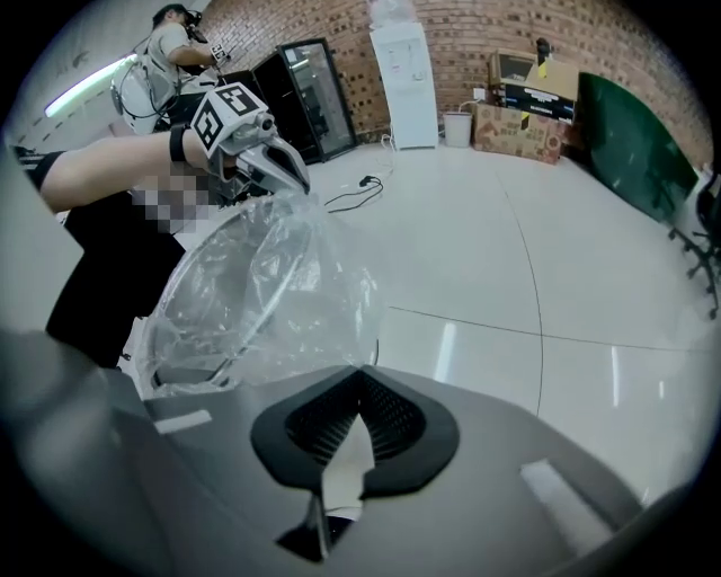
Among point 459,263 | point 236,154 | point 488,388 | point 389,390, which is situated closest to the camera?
point 389,390

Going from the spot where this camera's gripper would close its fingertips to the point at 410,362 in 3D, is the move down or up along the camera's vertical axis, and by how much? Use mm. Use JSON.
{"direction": "down", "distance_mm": 108}

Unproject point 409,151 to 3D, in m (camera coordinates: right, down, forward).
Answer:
(0.342, -0.923, 0.997)

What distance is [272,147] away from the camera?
194 millimetres

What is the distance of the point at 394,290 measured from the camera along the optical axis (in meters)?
0.42

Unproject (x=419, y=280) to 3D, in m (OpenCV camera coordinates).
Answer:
(0.150, -0.007, 0.421)

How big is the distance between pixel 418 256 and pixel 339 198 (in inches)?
21.18

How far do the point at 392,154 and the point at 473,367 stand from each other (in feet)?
4.26

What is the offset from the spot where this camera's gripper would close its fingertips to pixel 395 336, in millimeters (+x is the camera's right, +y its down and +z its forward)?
(84, 64, 250)

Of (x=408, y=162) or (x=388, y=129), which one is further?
(x=388, y=129)

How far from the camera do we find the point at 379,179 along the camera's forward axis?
742 millimetres

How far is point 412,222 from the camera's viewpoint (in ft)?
1.81

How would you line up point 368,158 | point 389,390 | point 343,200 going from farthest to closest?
point 368,158, point 343,200, point 389,390

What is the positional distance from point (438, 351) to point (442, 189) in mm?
648

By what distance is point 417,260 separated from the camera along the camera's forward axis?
0.46 metres

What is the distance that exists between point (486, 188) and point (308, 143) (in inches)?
57.35

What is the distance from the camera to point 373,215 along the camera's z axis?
2.064 ft

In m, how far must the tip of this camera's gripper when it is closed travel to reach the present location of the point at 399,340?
0.27

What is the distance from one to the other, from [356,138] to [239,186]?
1.67 metres

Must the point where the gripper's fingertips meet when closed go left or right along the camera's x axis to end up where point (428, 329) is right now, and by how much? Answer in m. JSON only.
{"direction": "right", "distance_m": 0.153}

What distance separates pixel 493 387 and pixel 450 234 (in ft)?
1.38

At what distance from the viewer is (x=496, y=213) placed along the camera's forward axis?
48.2cm

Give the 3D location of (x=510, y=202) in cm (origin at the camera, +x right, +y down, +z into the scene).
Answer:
(58.5, -31.4, 49.6)

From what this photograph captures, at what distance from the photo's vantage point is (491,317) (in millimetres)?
317

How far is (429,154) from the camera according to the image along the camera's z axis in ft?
2.93

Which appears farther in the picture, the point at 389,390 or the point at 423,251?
the point at 423,251

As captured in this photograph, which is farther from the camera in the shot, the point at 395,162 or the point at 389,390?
the point at 395,162
